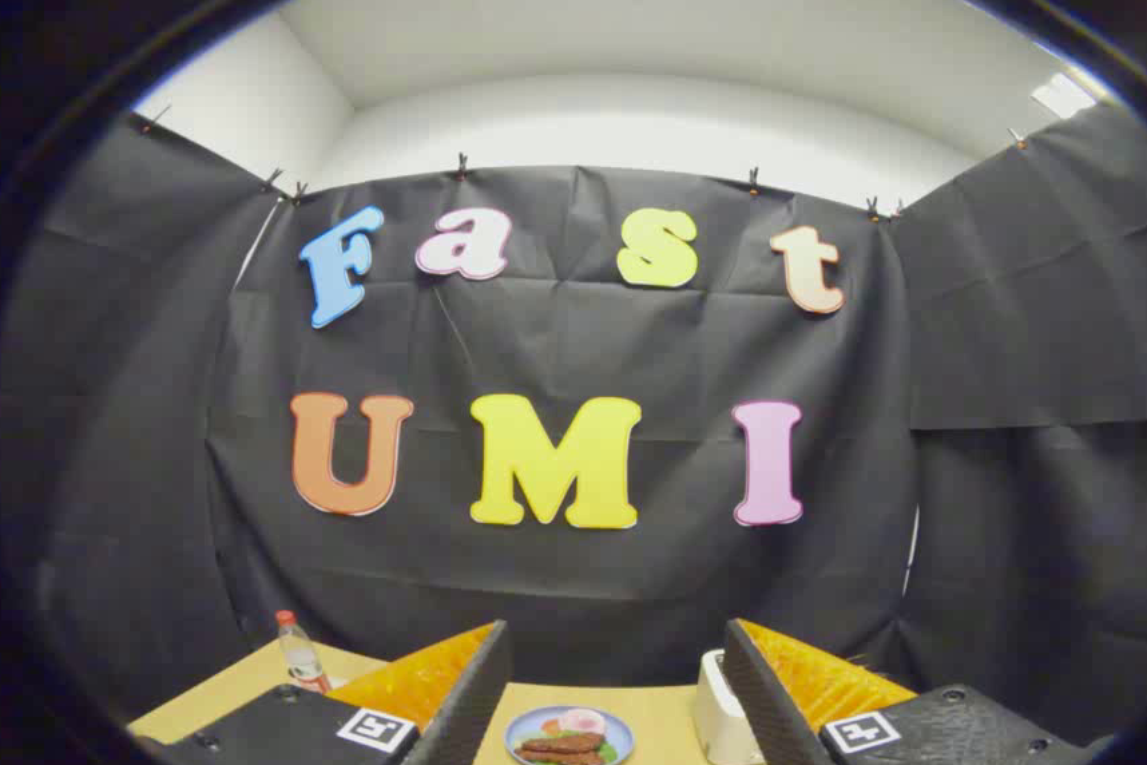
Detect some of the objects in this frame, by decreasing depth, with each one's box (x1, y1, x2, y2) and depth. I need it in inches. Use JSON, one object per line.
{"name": "orange letter", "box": [770, 226, 844, 313], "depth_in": 38.0}
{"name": "yellow letter", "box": [616, 207, 698, 288], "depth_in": 37.1}
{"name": "pink letter", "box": [733, 401, 803, 527], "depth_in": 36.2}
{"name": "pink letter", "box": [416, 207, 512, 280], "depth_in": 34.8}
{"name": "yellow letter", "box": [471, 395, 642, 528], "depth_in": 34.6}
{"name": "blue letter", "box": [299, 206, 384, 329], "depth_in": 32.0}
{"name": "orange letter", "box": [290, 393, 413, 516], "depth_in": 31.1}

